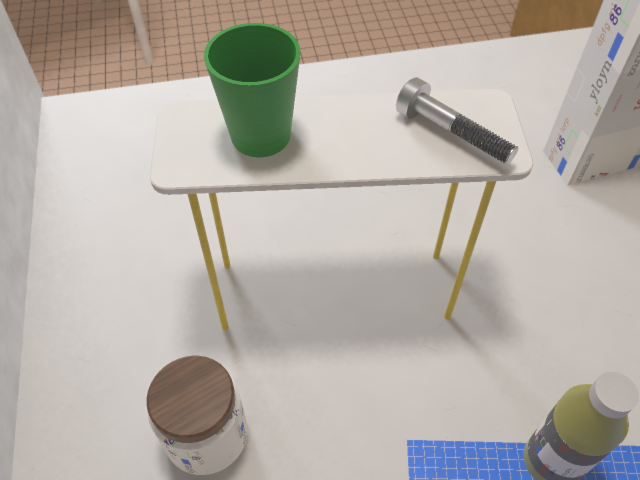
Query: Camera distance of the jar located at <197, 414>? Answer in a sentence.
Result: That's 51.7 centimetres.
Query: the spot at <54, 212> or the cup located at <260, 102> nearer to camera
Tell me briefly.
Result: the cup located at <260, 102>
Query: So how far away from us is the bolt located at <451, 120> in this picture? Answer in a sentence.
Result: Its depth is about 48.6 centimetres.
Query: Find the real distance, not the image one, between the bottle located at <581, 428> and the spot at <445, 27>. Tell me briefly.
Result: About 180.0 centimetres apart.
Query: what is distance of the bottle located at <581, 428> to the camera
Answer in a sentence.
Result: Its depth is about 48.4 centimetres.
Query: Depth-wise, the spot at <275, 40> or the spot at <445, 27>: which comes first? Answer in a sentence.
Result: The spot at <275, 40> is the nearer one.
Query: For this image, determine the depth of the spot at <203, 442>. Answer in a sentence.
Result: It's 52.1 centimetres away.
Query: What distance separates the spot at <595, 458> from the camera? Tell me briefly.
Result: Maybe 50.3 centimetres.
